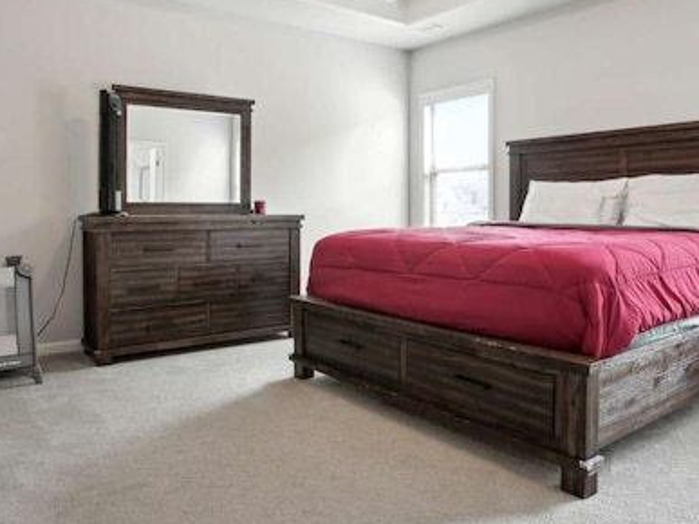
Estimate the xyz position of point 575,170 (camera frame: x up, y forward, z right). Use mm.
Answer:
(688, 4386, 1697)

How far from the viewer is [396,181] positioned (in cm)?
600

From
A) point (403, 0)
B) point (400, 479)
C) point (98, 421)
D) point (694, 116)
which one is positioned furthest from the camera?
point (403, 0)

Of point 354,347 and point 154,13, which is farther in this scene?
point 154,13

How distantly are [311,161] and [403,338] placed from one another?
9.64 ft

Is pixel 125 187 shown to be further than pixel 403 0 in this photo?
No

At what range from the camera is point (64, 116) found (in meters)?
4.13

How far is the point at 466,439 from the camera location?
8.41 feet

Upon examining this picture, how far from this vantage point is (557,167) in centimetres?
451

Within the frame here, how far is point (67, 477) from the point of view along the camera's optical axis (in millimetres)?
2250

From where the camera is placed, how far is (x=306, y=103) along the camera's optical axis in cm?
528

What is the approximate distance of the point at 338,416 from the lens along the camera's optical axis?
2.86m

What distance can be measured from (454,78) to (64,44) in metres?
3.28

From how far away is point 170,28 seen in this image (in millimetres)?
4504

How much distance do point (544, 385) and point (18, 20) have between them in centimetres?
395

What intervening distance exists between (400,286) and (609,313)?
3.25 ft

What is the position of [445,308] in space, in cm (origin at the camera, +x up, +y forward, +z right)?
(-19, 256, 41)

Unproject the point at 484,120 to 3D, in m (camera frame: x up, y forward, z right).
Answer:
(1.29, 5.30, 1.23)

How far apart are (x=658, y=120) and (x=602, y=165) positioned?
47 cm

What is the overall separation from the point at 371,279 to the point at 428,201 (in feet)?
10.3

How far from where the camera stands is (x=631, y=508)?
6.49 ft

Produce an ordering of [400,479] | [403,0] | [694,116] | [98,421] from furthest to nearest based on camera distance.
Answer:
[403,0]
[694,116]
[98,421]
[400,479]
